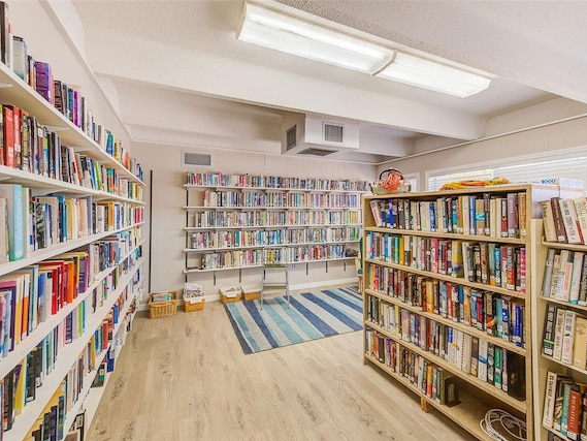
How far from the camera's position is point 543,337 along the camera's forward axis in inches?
55.0

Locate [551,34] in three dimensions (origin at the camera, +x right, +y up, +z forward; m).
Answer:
(1.76, 1.27, 1.84)

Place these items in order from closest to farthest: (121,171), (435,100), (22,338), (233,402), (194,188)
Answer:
1. (22,338)
2. (233,402)
3. (121,171)
4. (435,100)
5. (194,188)

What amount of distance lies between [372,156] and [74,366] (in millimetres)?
5283

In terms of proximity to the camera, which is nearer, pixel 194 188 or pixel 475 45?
pixel 475 45

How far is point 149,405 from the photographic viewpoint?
6.59 feet

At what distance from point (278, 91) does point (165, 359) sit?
2733 millimetres

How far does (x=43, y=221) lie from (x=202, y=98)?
2484mm

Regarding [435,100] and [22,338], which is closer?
[22,338]

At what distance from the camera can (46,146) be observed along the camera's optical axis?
112 centimetres

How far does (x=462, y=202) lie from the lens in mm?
1735

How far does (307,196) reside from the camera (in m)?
4.89

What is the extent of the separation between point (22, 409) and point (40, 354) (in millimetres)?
181

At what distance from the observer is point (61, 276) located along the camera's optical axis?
121cm

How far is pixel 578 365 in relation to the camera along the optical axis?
4.17ft

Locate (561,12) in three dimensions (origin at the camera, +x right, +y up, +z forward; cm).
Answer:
(161, 124, 161)

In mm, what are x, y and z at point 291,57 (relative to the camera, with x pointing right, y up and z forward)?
(-16, 1352, 2253)

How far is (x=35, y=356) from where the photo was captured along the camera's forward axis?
1023mm

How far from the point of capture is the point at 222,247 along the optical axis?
4264mm

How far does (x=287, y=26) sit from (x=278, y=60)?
2.11 ft

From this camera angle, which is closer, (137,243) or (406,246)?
(406,246)

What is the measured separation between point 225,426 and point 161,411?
0.51m

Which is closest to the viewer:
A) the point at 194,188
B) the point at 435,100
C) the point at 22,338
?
the point at 22,338
